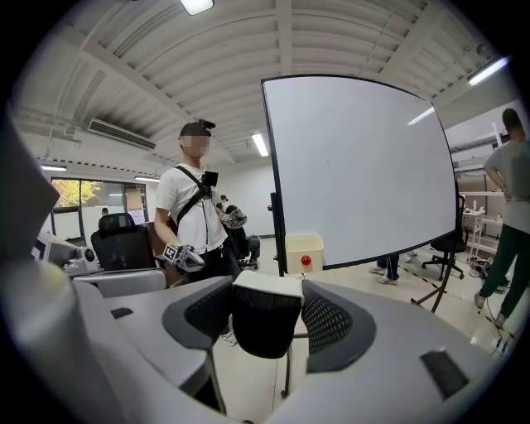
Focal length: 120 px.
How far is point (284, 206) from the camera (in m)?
0.475
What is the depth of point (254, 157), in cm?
340.3
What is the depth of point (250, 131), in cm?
248.2
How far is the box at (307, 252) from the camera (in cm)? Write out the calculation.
Actual span ≈ 11.9 cm
Edge pixels: (285, 254), (323, 252)
Apparent span = √((323 − 285)² + (254 − 252)²) = 38 px
Depth = focal length × actual span ÷ apparent span = 120 × 11.9 ÷ 38 = 37.6 cm
